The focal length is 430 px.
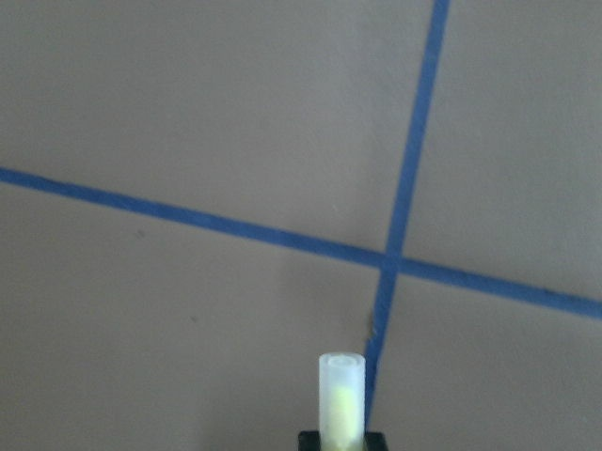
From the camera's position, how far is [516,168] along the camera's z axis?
25.8cm

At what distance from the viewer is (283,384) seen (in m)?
0.256

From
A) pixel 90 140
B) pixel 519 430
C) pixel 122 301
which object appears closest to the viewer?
pixel 519 430

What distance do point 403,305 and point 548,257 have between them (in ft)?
0.285

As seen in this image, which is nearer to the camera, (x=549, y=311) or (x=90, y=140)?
(x=549, y=311)

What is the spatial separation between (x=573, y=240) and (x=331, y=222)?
0.138 metres

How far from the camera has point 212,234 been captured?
277 millimetres

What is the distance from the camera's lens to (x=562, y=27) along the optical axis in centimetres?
26.8

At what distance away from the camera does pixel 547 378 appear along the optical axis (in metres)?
0.238

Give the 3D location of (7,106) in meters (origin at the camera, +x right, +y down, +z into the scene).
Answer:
(-0.213, -0.085, 0.313)

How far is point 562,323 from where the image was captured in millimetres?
241

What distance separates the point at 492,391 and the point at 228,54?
265 mm

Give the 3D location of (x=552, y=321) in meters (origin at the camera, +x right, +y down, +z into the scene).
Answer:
(0.140, 0.055, 0.242)

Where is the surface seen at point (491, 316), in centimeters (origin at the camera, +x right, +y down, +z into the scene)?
(10.7, 5.2, 24.7)

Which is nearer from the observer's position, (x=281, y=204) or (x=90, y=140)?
(x=281, y=204)

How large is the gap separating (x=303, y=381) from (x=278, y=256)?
7.6 centimetres

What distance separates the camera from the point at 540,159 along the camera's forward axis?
257mm

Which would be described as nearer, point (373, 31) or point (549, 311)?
point (549, 311)

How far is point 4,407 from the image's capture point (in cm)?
27.7

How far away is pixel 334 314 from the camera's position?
0.848 ft

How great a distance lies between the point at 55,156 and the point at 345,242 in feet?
0.685

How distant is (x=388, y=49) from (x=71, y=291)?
0.259m

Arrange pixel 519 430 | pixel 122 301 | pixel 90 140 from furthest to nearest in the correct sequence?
pixel 90 140, pixel 122 301, pixel 519 430
